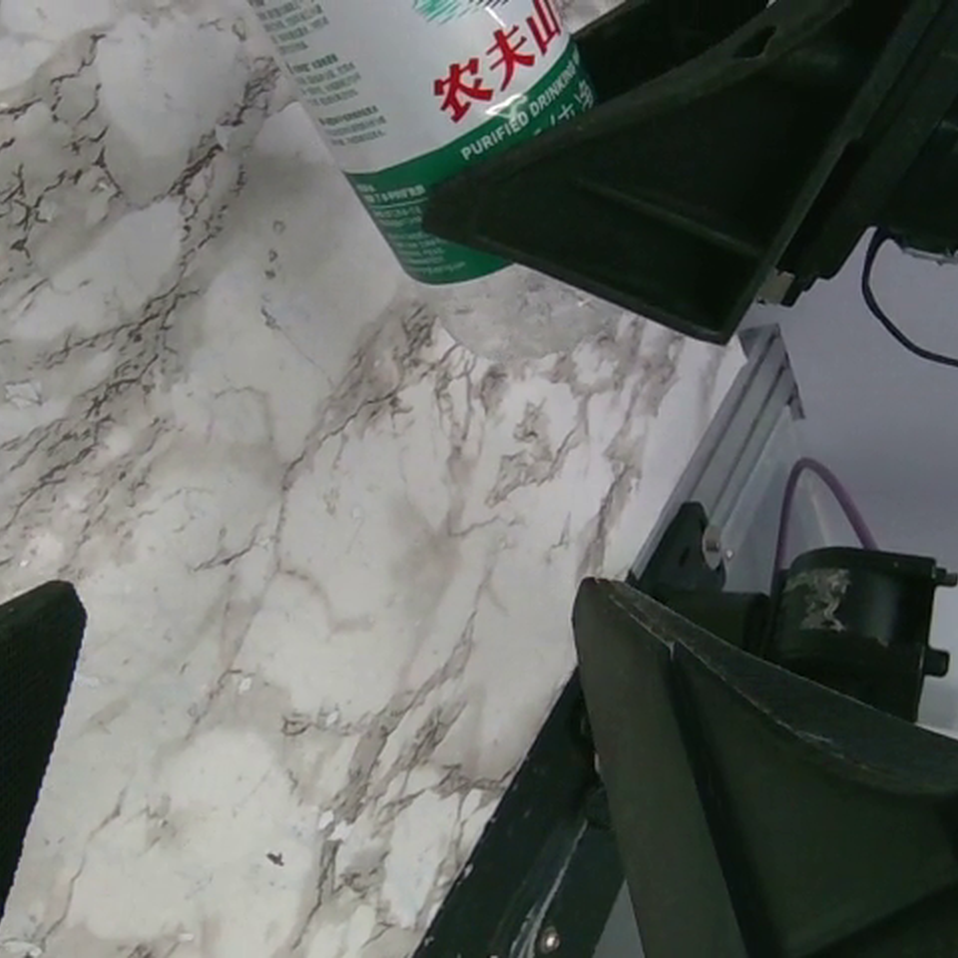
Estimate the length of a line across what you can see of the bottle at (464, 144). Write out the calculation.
Actual size ≈ 6.2 cm
Edge pixels: (362, 199), (588, 79)
Apparent size = √((588 − 362)² + (199 − 79)²) = 256 px
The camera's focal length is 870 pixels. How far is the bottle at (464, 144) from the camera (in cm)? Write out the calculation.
Depth = focal length × actual size ÷ apparent size = 870 × 6.2 ÷ 256 = 21.1 cm
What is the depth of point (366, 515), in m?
0.351
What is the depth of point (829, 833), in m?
0.071
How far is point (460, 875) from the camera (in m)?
0.385
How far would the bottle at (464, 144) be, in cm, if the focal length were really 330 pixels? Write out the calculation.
Depth = focal length × actual size ÷ apparent size = 330 × 6.2 ÷ 256 = 8.0 cm
